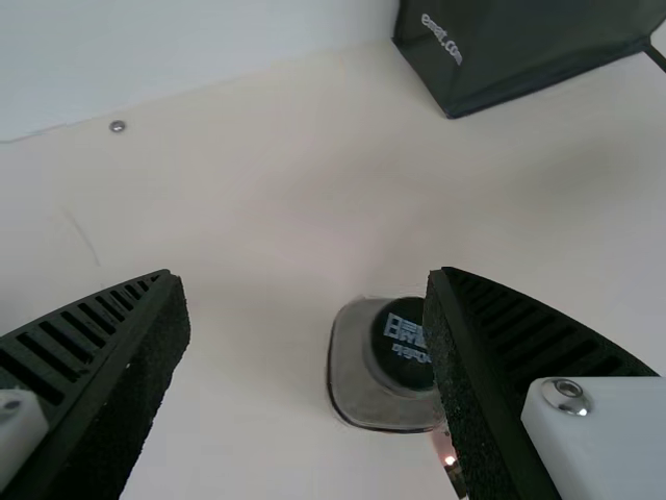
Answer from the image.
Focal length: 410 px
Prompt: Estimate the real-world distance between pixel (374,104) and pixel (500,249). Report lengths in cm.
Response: 20

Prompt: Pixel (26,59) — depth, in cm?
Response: 33

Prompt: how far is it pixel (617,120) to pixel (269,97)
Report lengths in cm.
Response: 38

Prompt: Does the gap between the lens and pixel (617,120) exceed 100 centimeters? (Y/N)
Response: N.

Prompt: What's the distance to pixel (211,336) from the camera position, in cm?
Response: 32

